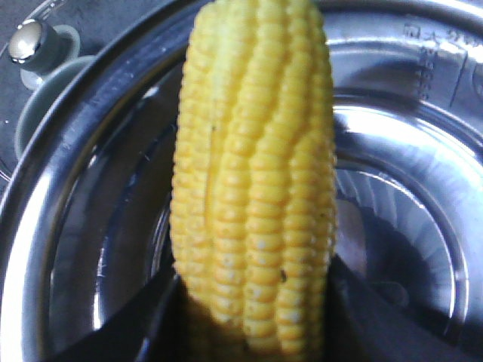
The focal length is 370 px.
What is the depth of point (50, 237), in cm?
16.1
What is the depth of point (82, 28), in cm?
40.0
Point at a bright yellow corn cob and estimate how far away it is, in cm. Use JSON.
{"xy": [253, 209], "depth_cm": 8.2}
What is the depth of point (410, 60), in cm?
15.6
